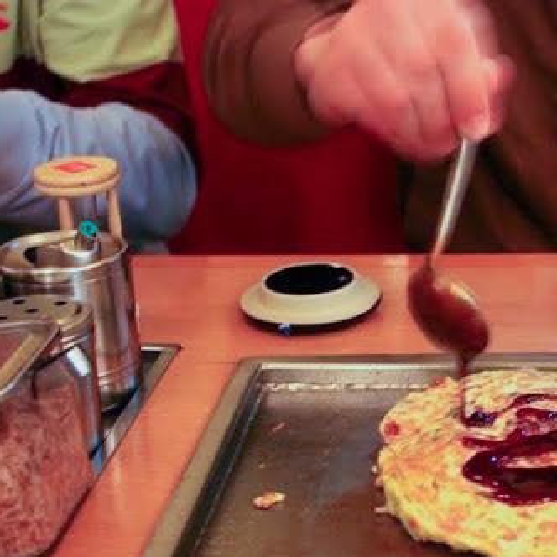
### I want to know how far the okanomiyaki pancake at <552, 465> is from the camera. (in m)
0.930m

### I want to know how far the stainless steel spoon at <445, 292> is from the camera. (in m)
0.989m

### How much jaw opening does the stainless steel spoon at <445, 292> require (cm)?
3.6cm

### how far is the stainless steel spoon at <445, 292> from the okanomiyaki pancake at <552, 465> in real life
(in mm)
126mm

